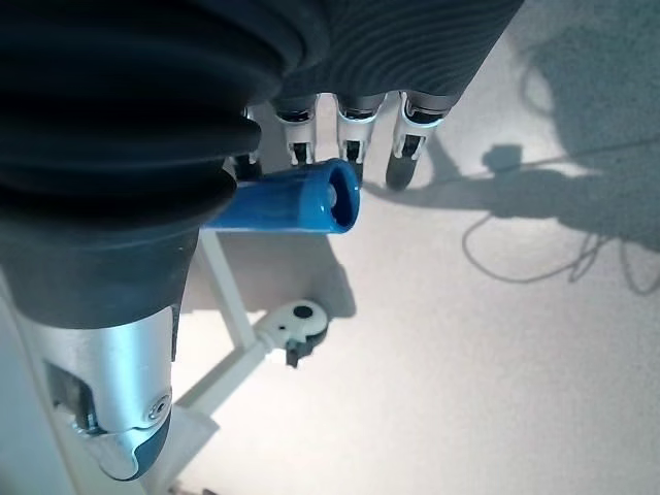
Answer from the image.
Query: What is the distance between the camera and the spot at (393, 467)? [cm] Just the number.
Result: 71.2
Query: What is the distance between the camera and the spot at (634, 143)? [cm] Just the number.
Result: 33.5
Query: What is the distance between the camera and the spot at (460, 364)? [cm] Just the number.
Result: 53.0
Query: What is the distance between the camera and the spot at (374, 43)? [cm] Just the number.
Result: 6.6
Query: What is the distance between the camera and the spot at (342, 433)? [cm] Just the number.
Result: 73.9
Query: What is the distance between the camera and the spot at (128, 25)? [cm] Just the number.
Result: 3.6
